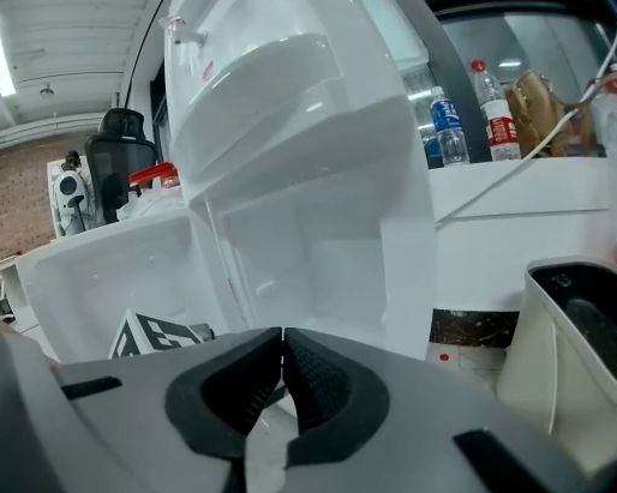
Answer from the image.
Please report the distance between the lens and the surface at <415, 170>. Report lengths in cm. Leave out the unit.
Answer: 10.5
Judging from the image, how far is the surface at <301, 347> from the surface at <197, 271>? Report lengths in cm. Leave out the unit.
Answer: 25.4
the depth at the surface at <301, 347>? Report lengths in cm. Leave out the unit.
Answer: 8.3
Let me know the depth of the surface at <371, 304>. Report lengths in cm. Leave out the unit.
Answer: 33.1
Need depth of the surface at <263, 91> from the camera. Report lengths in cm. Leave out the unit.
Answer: 8.9
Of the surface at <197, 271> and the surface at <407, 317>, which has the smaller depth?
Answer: surface at <407, 317>
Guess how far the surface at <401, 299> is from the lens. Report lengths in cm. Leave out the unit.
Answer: 13.9
